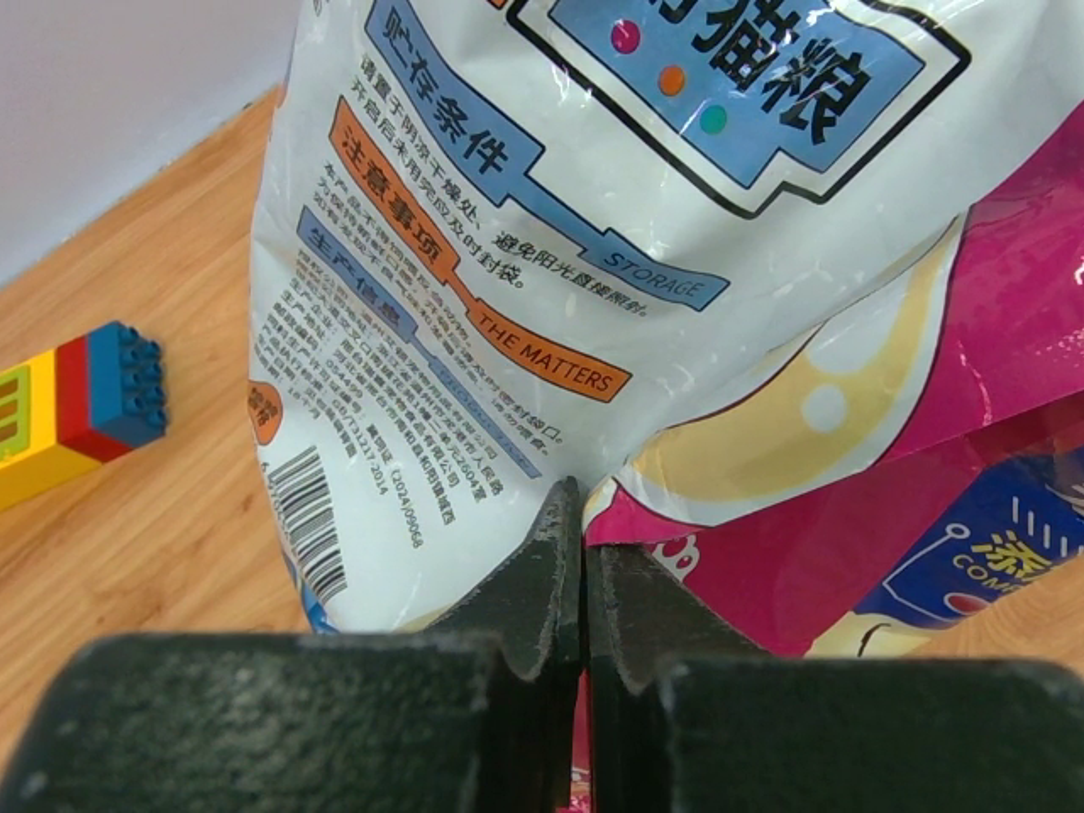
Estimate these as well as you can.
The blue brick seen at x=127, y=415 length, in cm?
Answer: 7 cm.
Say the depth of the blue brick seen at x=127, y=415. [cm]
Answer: 38 cm.
